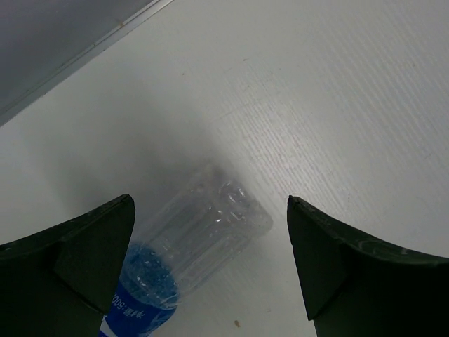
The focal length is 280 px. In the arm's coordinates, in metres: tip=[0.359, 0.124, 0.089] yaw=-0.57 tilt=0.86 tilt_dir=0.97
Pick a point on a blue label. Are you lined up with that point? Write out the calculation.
Blue label: pixel (130, 319)
Where the gripper would land if lowered straight down: (209, 189)
Offset right in the image ≈ -0.051 m
Offset up in the image ≈ -0.079 m
Image right, in the arm's axes = (cos(yaw), sin(yaw)) = (cos(-0.57), sin(-0.57)) = (0.842, -0.540)
Image up, in the arm's axes = (-sin(yaw), cos(yaw)) = (0.540, 0.842)
Move = offset right · image right + offset up · image up = -0.051 · (0.842, -0.540) + (-0.079) · (0.540, 0.842) = (-0.086, -0.039) m
Target = tip + move = (0.359, 0.124) + (-0.086, -0.039) = (0.273, 0.085) m
Length of the move = √((-0.086)² + (-0.039)²) = 0.094 m
Lined up (within 0.02 m)? 0.094 ≥ 0.02, so no
